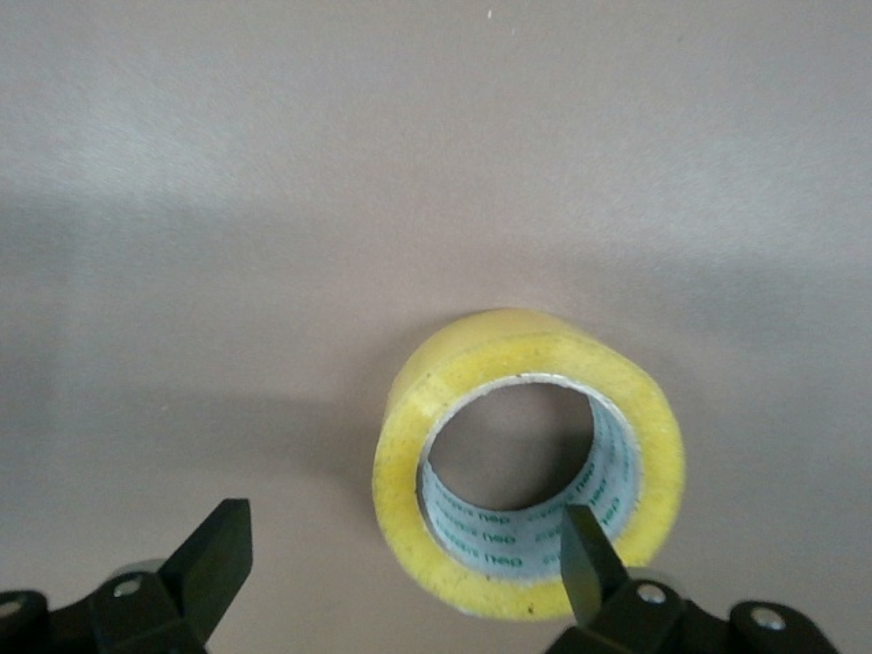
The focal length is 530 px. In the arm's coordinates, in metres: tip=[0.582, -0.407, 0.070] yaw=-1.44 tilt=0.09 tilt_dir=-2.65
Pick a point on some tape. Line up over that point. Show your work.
Tape: pixel (488, 562)
Where the gripper would land: (408, 501)
Error right in the image ≈ 0.029 m
Error up in the image ≈ -0.033 m
Image right, in the arm's axes = (cos(yaw), sin(yaw)) = (cos(-1.44), sin(-1.44)) = (0.130, -0.991)
Image up, in the arm's axes = (-sin(yaw), cos(yaw)) = (0.991, 0.130)
Move = error right * image right + error up * image up = 0.029 * (0.130, -0.991) + (-0.033) * (0.991, 0.130) = (-0.029, -0.033) m
New position = tip + move = (0.582, -0.407) + (-0.029, -0.033) = (0.553, -0.440) m
Distance to move = sqrt((-0.029)^2 + (-0.033)^2) = 0.044 m
Already lined up (within 0.02 m)? 0.044 >= 0.02, so no
